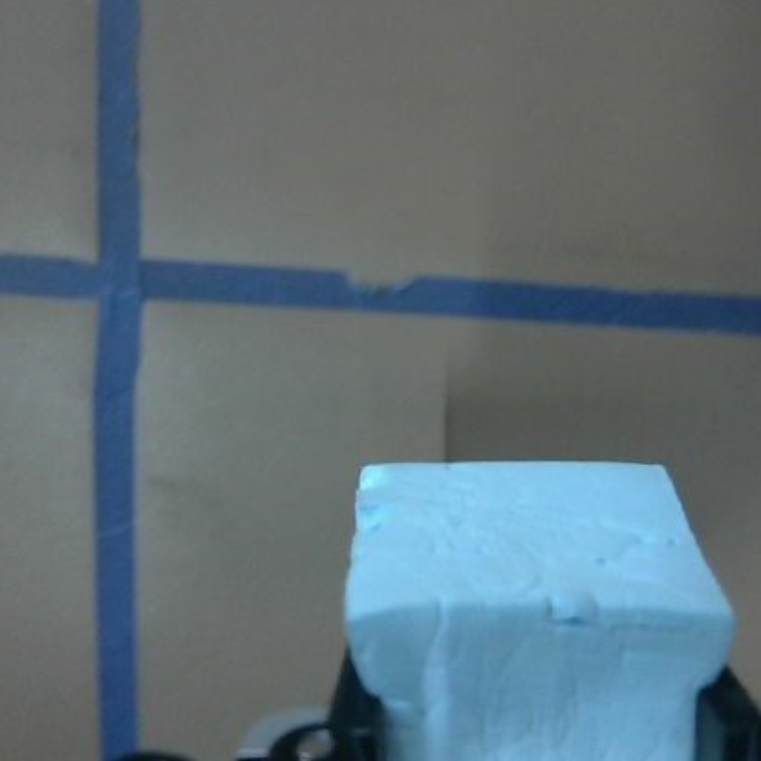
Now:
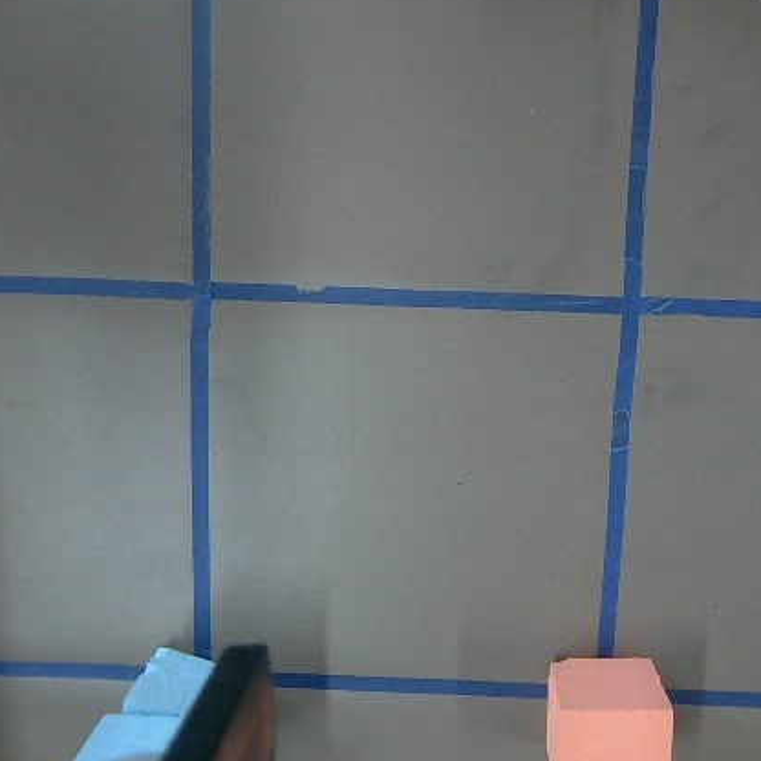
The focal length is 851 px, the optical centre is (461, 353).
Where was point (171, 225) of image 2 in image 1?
[45, 121]
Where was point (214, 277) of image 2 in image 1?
[151, 249]
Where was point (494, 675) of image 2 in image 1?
out of view
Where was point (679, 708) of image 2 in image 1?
out of view
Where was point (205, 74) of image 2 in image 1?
out of view
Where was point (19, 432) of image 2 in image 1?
out of view
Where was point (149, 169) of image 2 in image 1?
out of view
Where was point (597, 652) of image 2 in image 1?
out of view
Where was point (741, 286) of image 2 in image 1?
out of view
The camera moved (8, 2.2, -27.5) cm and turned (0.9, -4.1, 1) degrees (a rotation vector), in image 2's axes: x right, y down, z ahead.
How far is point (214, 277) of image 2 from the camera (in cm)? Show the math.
In image 1: (151, 249)
Lens distortion: small
With the camera's turn undone = (151, 249) rotated by (-0.9, 4.1, -1) degrees = (217, 270)
Disparity in y = 270 - 277 = -7 px, too small to triangulate
Depth by eye ≈ 48.5 cm
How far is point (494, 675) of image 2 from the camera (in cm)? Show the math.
In image 1: out of view, so can't triangulate
Depth by eye ≈ 52.2 cm
